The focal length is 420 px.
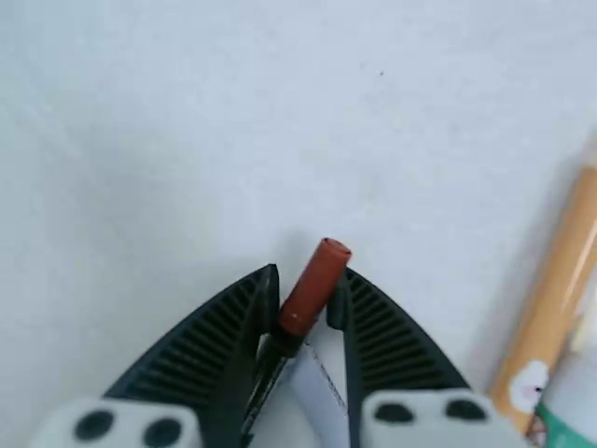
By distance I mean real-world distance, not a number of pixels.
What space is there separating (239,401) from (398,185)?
8.1 cm

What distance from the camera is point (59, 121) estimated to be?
153 millimetres

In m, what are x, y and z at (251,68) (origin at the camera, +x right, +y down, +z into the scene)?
(-0.018, -0.052, 0.141)

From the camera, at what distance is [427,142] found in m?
0.134

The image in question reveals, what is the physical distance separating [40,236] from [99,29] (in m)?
0.079

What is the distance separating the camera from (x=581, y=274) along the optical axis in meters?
0.122

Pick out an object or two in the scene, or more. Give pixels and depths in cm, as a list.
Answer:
- red-capped pen (315, 275): 12.2 cm

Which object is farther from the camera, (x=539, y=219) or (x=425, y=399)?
(x=539, y=219)

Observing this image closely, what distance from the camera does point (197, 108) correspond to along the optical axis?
145mm

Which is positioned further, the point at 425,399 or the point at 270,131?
the point at 270,131

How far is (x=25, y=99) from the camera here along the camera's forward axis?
0.508 ft

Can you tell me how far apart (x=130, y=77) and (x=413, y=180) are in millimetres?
104

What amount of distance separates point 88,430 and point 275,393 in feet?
0.270

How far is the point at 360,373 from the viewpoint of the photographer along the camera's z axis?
8.9 centimetres

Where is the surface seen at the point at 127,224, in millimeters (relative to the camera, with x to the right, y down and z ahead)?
(-65, 0, 152)

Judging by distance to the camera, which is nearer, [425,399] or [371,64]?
[425,399]

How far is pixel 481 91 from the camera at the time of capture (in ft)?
0.431

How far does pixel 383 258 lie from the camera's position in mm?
140
